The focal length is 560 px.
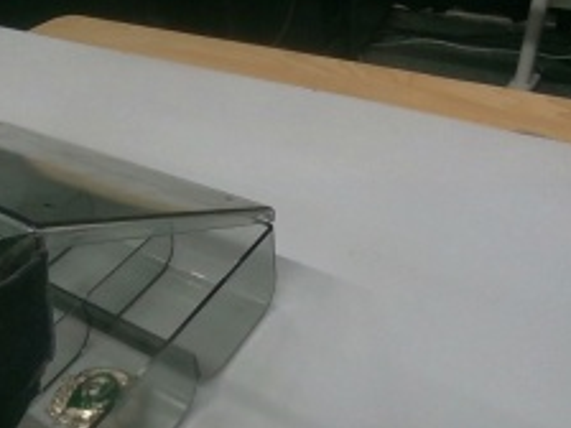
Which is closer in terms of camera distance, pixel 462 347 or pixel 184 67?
pixel 462 347

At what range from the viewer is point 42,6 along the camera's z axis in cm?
106.7

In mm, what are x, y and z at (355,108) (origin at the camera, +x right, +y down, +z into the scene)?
(49, -75, 398)

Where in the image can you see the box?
(44,238)

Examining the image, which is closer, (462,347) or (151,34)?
(462,347)

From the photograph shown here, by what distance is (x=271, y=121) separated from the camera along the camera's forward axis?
1.281ft

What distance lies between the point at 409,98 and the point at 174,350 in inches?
12.58

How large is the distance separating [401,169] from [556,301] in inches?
4.75

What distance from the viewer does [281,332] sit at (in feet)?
0.81

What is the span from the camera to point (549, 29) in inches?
76.27

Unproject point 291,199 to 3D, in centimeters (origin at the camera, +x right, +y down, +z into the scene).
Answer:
(0.3, -0.8, 32.0)

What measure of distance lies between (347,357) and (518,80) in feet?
5.28

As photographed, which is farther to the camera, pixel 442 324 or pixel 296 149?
pixel 296 149

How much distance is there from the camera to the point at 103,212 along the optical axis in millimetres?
200

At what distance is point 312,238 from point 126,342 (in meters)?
0.11

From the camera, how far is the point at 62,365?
0.24 meters

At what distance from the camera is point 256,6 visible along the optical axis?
62.11 inches

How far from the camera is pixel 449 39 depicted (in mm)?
1987
